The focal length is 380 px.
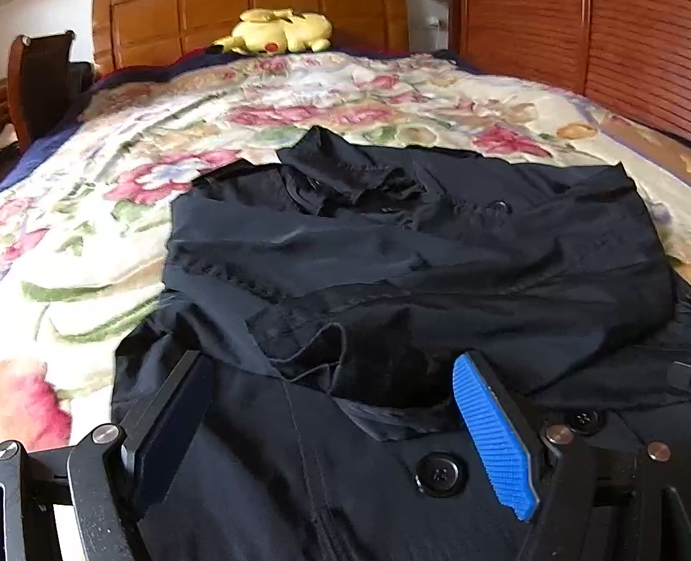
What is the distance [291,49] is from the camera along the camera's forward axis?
1.267 m

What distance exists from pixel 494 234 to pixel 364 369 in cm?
20.8

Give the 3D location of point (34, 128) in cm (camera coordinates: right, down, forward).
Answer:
(-92.1, -43.9, 78.1)

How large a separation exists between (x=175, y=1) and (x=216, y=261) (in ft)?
5.309

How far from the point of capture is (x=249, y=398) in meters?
0.207

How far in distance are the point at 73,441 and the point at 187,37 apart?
1.667m

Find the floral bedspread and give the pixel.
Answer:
(52, 241)

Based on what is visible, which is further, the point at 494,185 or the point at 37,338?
the point at 494,185

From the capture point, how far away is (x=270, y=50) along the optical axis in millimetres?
1245

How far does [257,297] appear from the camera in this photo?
0.824 ft

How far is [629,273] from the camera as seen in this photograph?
9.09 inches

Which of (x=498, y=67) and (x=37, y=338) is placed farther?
(x=498, y=67)

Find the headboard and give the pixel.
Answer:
(246,1)

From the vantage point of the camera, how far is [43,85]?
791 millimetres

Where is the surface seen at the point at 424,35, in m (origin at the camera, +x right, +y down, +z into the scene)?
(0.428, -1.274, 1.668)

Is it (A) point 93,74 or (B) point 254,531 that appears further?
(A) point 93,74

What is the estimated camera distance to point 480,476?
162 millimetres

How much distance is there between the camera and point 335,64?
1221 mm

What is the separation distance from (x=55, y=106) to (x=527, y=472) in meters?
1.447
